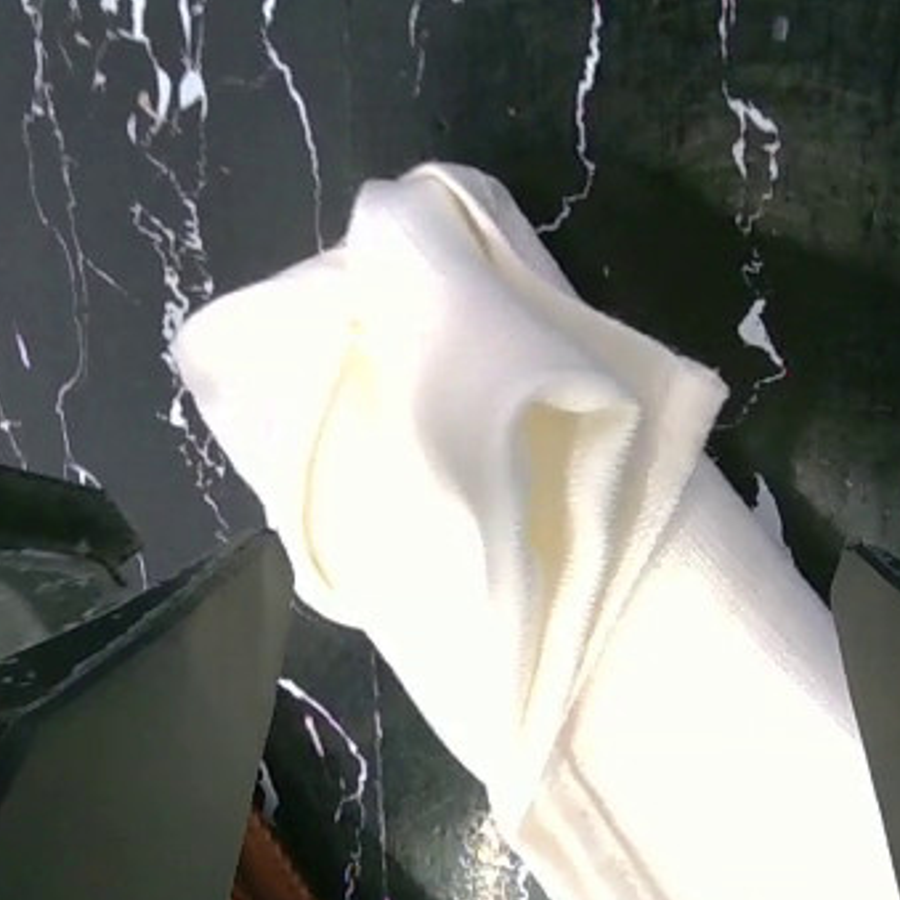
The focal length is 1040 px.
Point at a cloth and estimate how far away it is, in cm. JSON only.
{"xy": [484, 479], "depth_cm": 15.4}
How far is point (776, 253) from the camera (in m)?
0.175
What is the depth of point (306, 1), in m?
0.215
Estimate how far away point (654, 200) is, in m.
0.185
